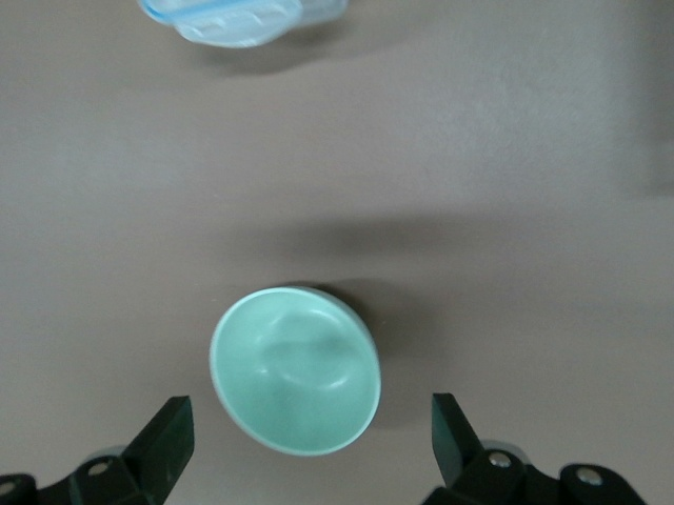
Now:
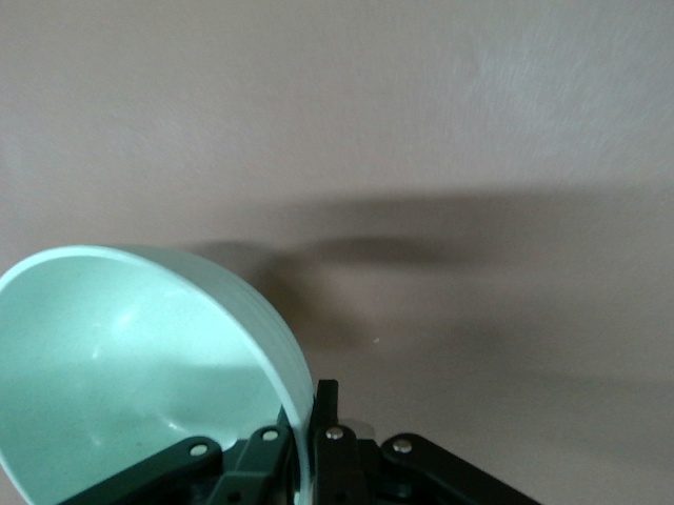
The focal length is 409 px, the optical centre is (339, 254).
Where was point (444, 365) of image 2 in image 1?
[421, 333]
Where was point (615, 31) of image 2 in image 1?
[491, 170]
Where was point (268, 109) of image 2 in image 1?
[318, 197]
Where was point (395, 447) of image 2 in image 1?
on the gripper
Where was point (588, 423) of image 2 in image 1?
[494, 356]
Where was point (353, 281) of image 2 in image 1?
[369, 291]
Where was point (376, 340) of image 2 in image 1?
[383, 323]
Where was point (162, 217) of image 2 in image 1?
[246, 258]
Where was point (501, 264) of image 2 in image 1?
[448, 278]
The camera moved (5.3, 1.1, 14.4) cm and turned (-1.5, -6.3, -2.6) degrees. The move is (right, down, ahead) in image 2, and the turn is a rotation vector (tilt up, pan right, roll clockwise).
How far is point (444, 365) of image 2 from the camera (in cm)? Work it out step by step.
Same point in image 1: (421, 333)
Lens distortion: small
With the camera's turn undone = (421, 333) rotated by (1.5, 6.3, 2.6) degrees = (465, 329)
Shift in y = 329 - 365 = -36 px
Pixels from centre = 329 - 254 = 75 px
Depth = (focal length × move down - pixels from centre × move ahead) / shift = (409 × 1.1 - 75 × 14.4) / (-36) = (449.9 - 1080) / (-36) = -630.1 / (-36) = 17.5 cm
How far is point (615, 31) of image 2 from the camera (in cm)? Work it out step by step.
Same point in image 1: (491, 170)
Lens distortion: small
With the camera's turn undone = (491, 170) rotated by (1.5, 6.3, 2.6) degrees = (550, 163)
Shift in y = 163 - 31 = 132 px
Pixels from centre = 163 - 254 = -91 px
Depth = (focal length × move down - pixels from centre × move ahead) / shift = (409 × 1.1 - (-91) × 14.4) / 132 = (449.9 - (-1310.4)) / 132 = 1760.3 / 132 = 13.3 cm
